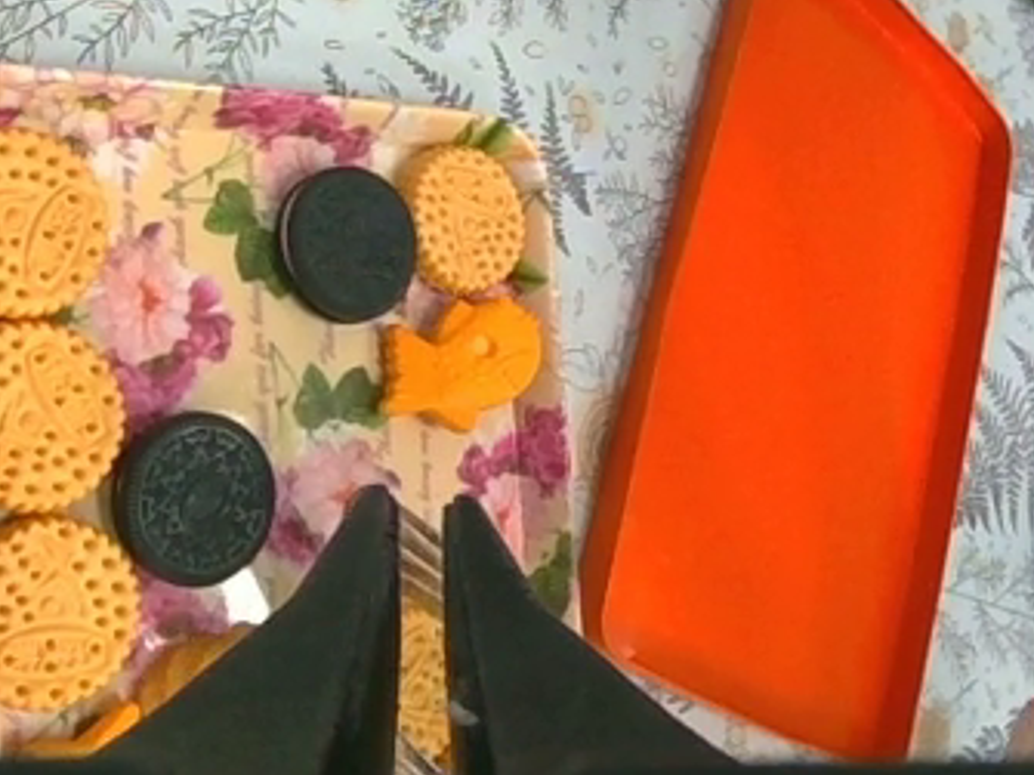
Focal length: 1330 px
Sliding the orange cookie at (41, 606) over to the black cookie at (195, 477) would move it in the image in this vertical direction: up.
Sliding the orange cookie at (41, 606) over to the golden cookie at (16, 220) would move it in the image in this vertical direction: up.
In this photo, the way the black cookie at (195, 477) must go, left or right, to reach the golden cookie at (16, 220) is left.
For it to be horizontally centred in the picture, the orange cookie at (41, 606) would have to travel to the right.
